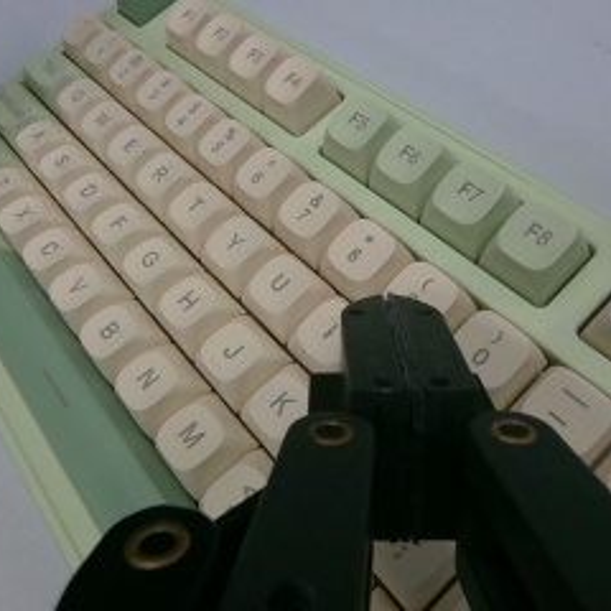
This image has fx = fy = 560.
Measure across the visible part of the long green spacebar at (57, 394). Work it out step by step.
Physical size ≈ 1.7 cm
Edge pixels: (34, 411), (92, 370)
Size in pixels = √((92 - 34)² + (411 - 370)²) = 71 px
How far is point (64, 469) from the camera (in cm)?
12.6
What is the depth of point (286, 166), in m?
0.15
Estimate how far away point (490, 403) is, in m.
0.08
